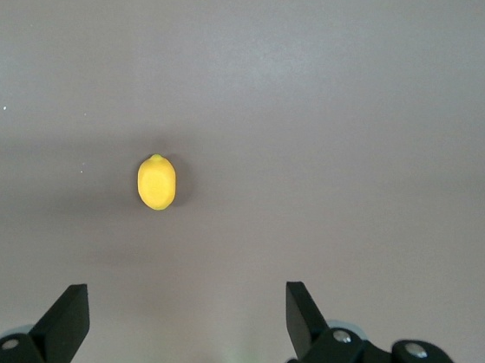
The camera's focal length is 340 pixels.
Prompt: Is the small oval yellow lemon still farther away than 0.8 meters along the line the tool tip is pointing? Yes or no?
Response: No.

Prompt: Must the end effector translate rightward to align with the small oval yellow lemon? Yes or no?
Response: No.

